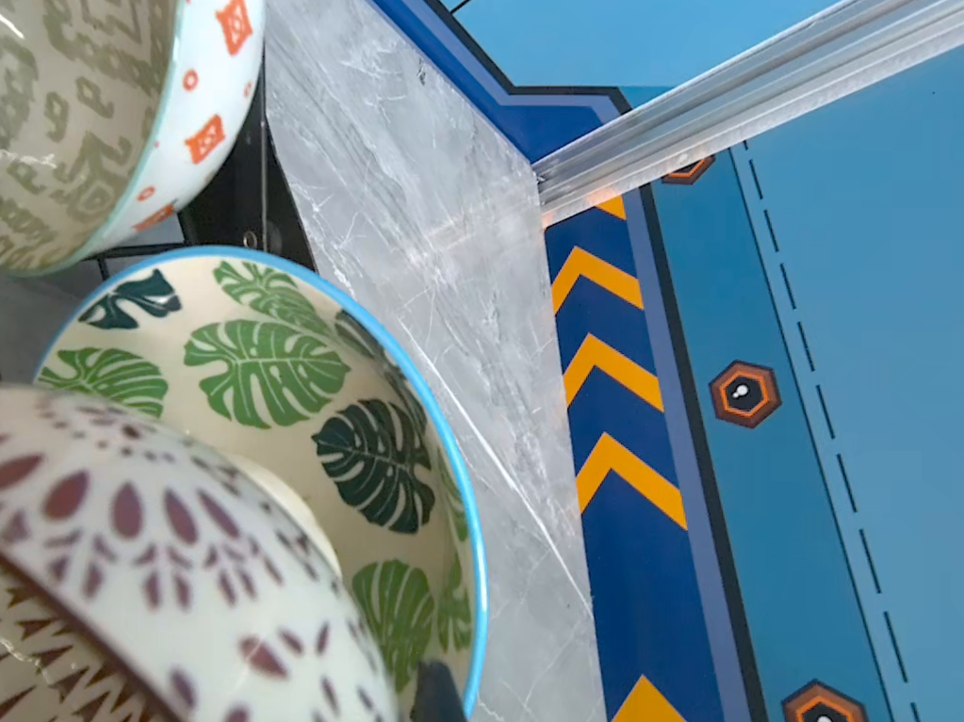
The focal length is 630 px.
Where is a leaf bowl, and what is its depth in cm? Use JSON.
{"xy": [278, 375], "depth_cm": 17.6}
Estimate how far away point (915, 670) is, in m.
0.360
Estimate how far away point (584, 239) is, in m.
0.584
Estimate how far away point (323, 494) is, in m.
0.177
